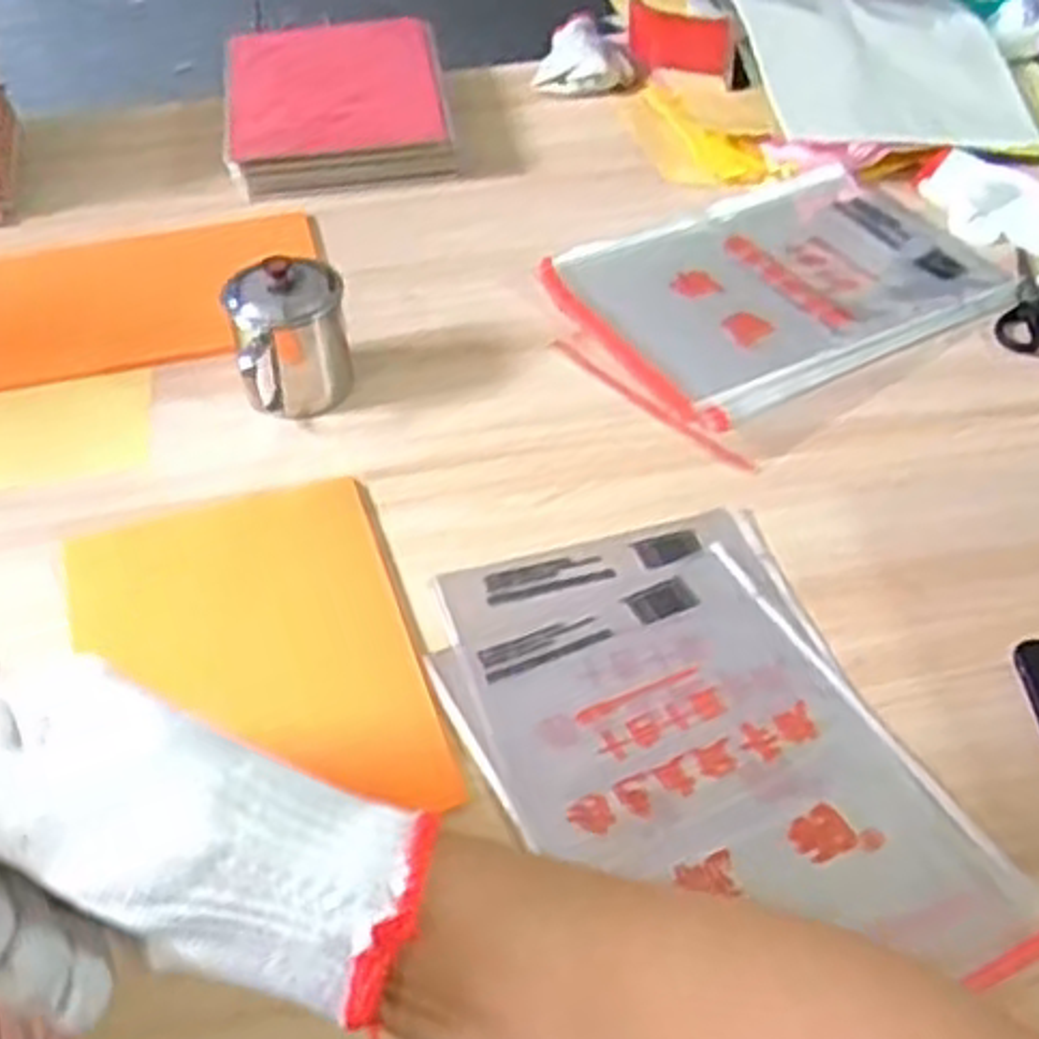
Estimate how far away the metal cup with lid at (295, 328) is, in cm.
92.4
